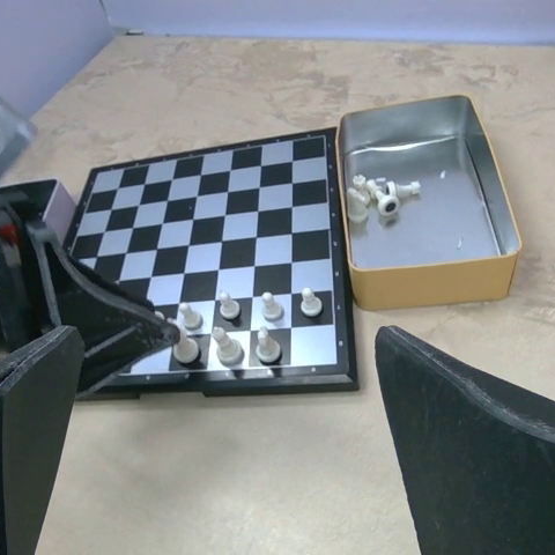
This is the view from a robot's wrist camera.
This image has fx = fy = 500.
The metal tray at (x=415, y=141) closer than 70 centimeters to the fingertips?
yep
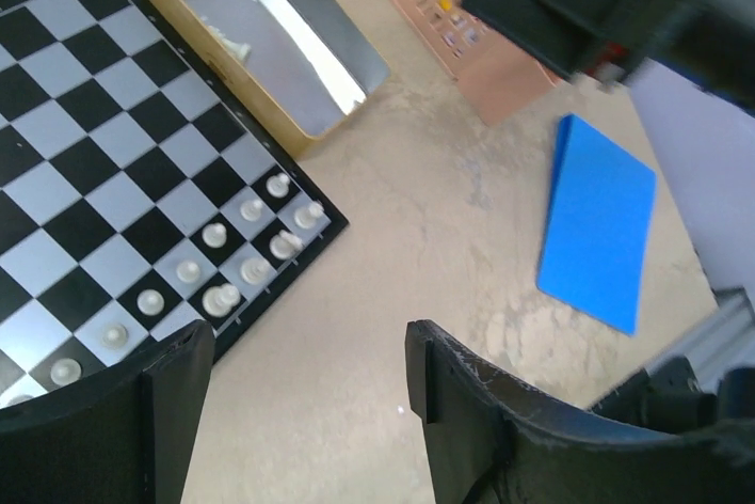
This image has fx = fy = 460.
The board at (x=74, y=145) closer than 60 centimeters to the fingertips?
yep
